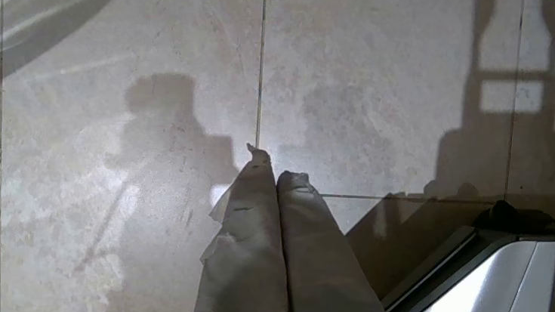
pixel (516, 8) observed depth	27.0 inches
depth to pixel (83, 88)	24.6 inches
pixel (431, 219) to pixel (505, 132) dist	5.9 inches
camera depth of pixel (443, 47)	26.6 inches
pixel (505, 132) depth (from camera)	26.8 inches
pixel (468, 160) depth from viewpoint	26.6 inches
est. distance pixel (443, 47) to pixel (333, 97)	6.2 inches
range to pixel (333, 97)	26.0 inches
